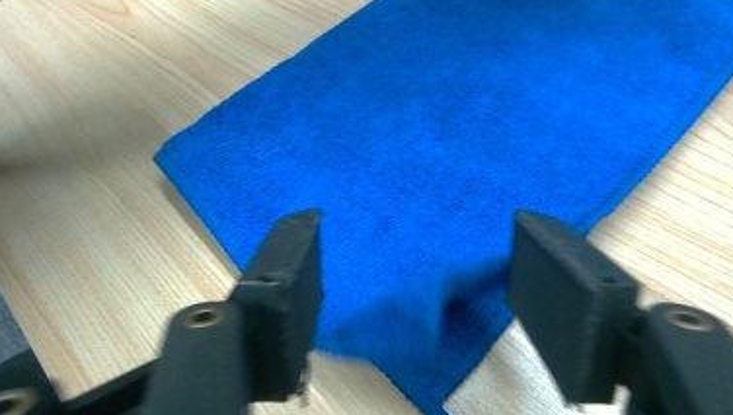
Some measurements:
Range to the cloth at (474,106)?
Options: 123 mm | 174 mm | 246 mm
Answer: 174 mm
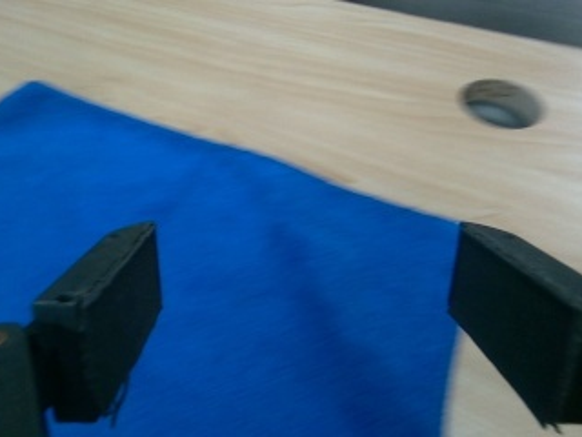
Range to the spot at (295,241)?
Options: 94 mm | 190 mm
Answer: 190 mm
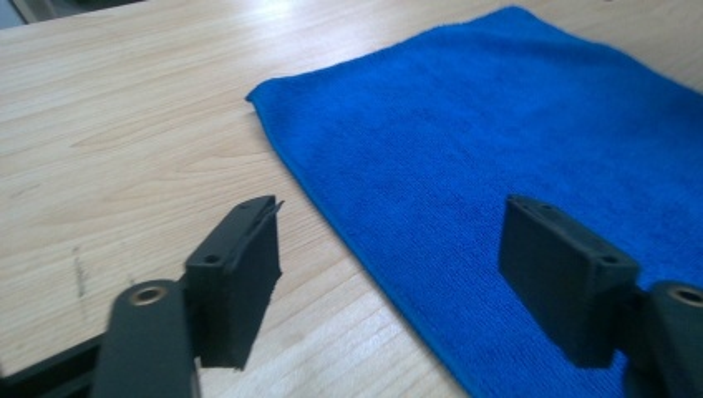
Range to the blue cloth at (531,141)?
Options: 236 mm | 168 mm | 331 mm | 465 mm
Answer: 236 mm
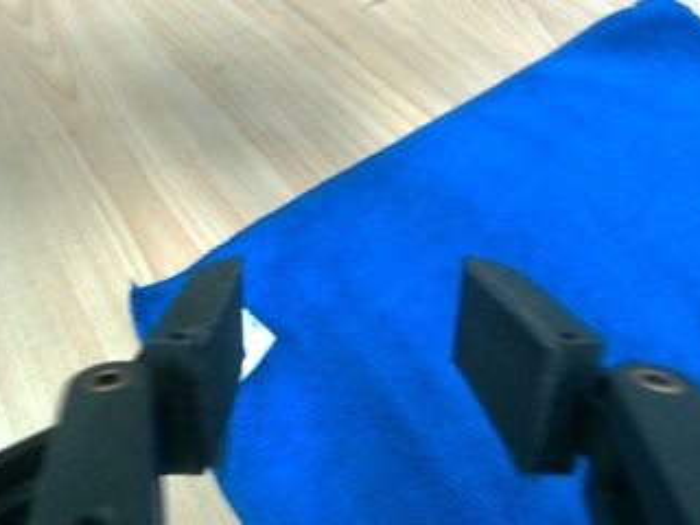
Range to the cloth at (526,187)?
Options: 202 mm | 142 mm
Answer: 202 mm
